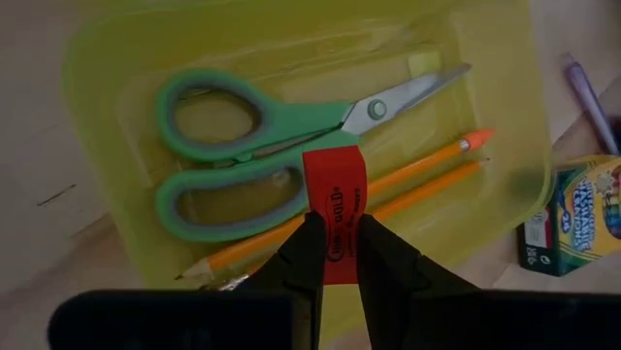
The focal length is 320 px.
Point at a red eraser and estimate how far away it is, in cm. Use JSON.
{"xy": [335, 210], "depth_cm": 10.2}
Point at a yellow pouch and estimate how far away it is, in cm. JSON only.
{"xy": [97, 58], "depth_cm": 12.3}
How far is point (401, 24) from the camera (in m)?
0.180
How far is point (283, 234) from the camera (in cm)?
15.2
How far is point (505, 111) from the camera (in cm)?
22.4
